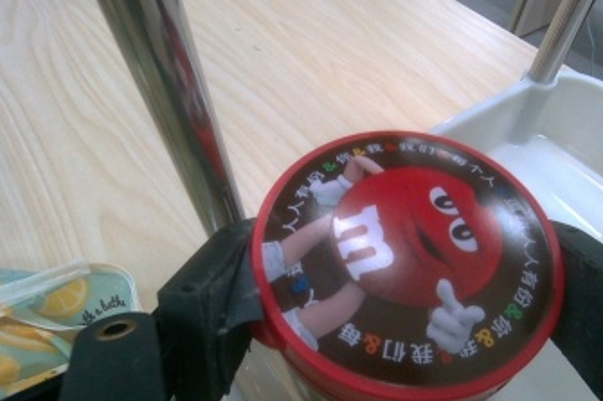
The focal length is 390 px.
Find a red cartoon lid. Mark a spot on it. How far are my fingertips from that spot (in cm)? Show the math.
Where the fingertips would meet: pixel (390, 238), depth: about 11.2 cm
Red cartoon lid: pixel (405, 254), depth: about 7.7 cm
Ahead = object depth - fingertip depth = 7.7 - 11.2 = -3.5 cm
Right of the fingertips: about 0.0 cm
Down from the fingertips: about 0.1 cm
Total distance = sqrt(ahead^2 + right^2 + down^2) = sqrt((-3.5)^2 + 0.0^2 + 0.1^2) = 3.5 cm
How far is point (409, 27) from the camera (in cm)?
35.3
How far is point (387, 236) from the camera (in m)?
0.079
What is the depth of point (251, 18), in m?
0.342
